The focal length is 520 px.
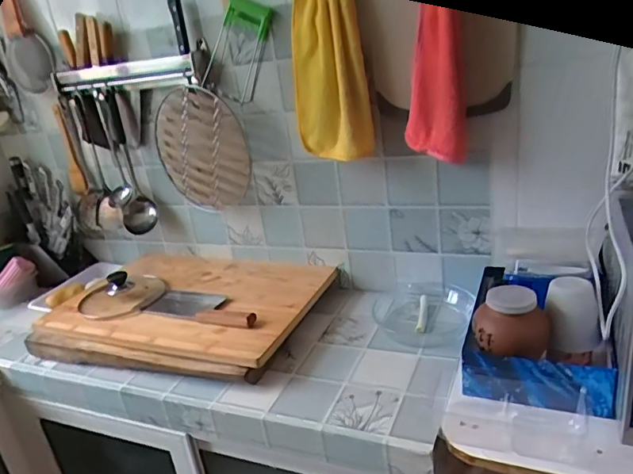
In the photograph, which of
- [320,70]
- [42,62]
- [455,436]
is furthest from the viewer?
[42,62]

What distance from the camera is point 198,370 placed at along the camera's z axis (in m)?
0.908

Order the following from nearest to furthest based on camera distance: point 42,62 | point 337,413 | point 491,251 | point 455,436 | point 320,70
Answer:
point 455,436 < point 337,413 < point 320,70 < point 491,251 < point 42,62

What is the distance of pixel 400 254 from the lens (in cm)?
109.8

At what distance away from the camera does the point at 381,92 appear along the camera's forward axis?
0.976 m

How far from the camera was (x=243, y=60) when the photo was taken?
1.040 m

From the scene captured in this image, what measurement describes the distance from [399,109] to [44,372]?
0.872 meters

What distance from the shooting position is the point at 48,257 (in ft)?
4.603

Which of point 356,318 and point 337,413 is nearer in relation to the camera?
point 337,413

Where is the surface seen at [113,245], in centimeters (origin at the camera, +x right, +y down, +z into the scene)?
(-55.4, 2.3, 141.0)

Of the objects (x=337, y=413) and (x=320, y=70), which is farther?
(x=320, y=70)

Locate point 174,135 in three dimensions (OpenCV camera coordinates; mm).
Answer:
(-322, -230, 1172)

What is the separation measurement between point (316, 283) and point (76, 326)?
49.6 centimetres

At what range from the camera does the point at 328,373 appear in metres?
0.915

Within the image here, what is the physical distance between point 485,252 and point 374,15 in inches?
20.07

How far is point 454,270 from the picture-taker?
3.490ft

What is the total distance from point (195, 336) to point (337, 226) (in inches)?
15.33

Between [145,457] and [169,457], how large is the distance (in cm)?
6.4

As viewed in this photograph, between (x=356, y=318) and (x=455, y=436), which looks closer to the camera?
(x=455, y=436)

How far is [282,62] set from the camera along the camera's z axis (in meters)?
0.997

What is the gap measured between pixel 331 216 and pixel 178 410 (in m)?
0.501

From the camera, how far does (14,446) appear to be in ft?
3.780

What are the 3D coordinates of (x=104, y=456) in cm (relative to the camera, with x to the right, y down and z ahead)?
(-44.2, 45.7, 107.4)
